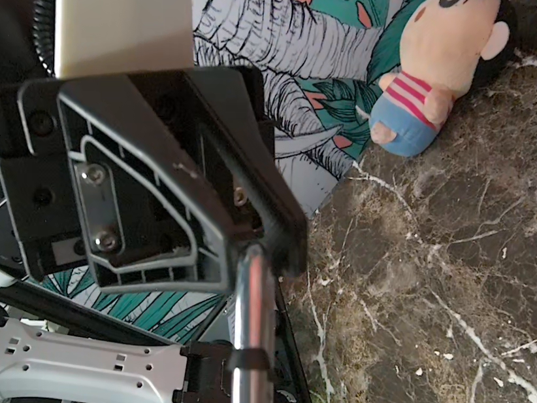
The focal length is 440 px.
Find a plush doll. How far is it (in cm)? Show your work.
Pixel: (458, 37)
Edges: (402, 33), (464, 94)
Size in pixels = √((464 - 402)² + (94 - 33)²) = 87 px
True size ≈ 9.1 cm
Depth = focal length · true size / size in pixels = 440 · 9.1 / 87 = 46.0 cm
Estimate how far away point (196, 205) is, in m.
0.101
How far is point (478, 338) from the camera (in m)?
0.368
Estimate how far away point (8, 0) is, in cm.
18.9
